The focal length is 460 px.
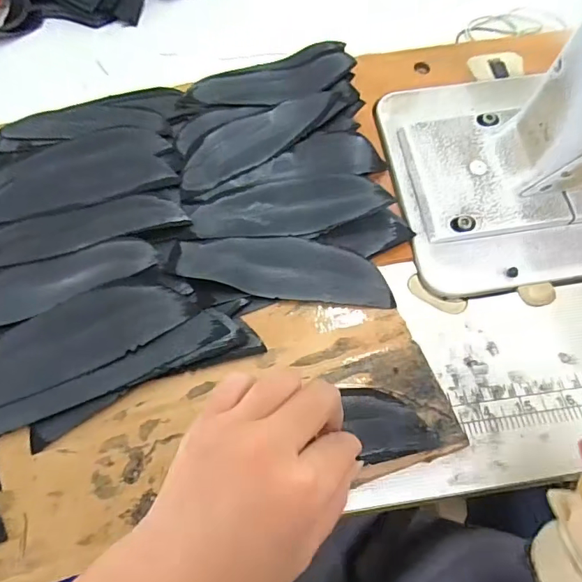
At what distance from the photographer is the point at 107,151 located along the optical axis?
0.36 metres

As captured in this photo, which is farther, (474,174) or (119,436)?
(474,174)

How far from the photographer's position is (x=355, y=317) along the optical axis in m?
0.30

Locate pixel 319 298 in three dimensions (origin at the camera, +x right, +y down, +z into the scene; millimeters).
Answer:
(19, 5, 302)

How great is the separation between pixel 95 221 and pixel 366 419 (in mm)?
228

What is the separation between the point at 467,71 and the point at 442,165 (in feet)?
0.37

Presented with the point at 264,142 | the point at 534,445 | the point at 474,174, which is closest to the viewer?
the point at 534,445

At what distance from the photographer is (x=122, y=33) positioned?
46.8 cm

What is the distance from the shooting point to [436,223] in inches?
12.64

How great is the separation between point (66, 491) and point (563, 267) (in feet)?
1.12

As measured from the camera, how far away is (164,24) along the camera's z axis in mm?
479

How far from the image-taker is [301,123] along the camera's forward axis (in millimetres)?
367

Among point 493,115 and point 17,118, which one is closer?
point 493,115

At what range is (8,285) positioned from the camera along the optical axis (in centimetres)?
30.2

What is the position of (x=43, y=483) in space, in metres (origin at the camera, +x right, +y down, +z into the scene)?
(-0.136, 0.106, 0.252)

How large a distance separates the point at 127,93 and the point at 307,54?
0.17 metres

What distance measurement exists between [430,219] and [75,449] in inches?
10.60

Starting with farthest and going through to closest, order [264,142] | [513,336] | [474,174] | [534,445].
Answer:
[264,142], [474,174], [513,336], [534,445]

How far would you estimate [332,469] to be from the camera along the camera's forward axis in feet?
0.64

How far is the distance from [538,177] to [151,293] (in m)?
0.27

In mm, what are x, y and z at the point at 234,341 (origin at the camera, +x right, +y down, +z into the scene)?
(-35, 32, 287)

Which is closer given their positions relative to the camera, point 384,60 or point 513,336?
point 513,336

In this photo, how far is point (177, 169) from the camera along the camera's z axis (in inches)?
13.89
